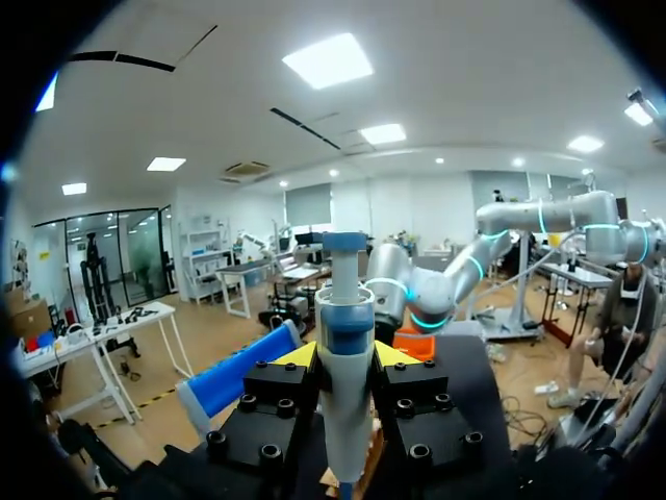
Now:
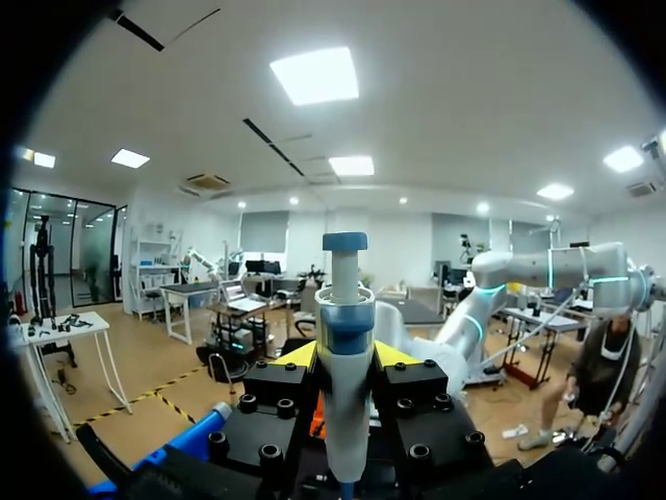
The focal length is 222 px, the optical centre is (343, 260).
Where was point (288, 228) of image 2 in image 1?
[332, 199]
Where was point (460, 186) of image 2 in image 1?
[491, 143]
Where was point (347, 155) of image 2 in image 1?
[376, 126]
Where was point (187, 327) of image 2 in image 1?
[245, 303]
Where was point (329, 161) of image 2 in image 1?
[361, 133]
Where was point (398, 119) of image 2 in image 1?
[416, 86]
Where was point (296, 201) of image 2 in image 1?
[335, 173]
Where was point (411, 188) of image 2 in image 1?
[445, 148]
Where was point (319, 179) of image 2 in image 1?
[355, 150]
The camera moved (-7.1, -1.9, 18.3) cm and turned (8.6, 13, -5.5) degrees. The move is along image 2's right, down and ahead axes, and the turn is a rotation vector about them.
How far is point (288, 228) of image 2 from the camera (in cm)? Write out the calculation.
Match in image 1: (332, 199)
Lens distortion: small
Without the rotation = (332, 199) rotated by (-8.6, -13, 5.5) degrees = (286, 229)
Shift in x = 286 − 288 = -2 px, too small to triangulate
Estimated depth ≈ 568.2 cm
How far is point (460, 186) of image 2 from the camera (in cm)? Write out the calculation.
Match in image 1: (491, 143)
Lens distortion: too large to triangulate
Estimated depth ≈ 340.8 cm
